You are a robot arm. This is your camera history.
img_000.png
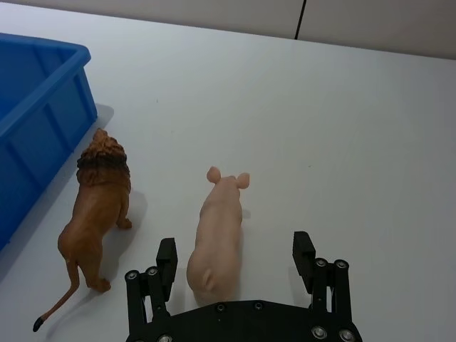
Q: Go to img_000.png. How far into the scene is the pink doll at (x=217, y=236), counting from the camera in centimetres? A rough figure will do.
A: Around 17 cm.
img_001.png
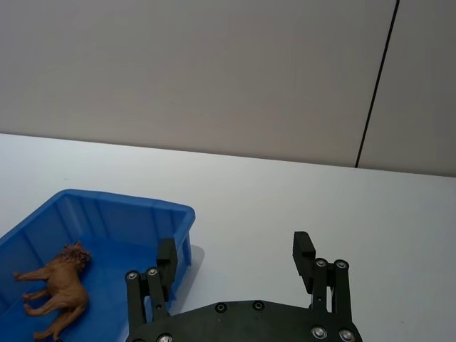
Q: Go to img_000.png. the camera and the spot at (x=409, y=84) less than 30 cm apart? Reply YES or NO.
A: NO.
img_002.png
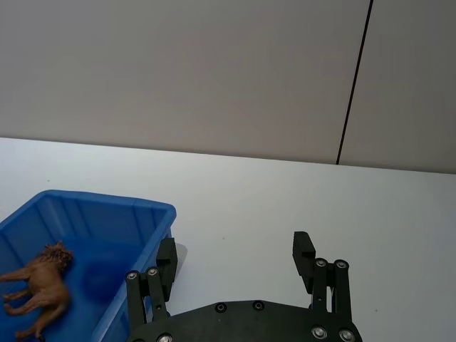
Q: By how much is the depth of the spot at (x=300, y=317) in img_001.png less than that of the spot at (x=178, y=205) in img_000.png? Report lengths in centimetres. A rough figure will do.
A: 13 cm.
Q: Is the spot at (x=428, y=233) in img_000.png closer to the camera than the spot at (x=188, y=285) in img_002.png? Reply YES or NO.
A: YES.
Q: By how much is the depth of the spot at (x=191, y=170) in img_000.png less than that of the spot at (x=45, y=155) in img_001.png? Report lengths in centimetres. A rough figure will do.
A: 31 cm.
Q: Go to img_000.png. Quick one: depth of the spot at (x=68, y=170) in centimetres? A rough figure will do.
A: Around 25 cm.
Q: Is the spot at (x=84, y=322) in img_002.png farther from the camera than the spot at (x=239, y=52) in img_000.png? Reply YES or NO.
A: NO.
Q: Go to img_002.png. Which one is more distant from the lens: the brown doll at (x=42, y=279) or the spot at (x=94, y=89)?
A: The spot at (x=94, y=89).
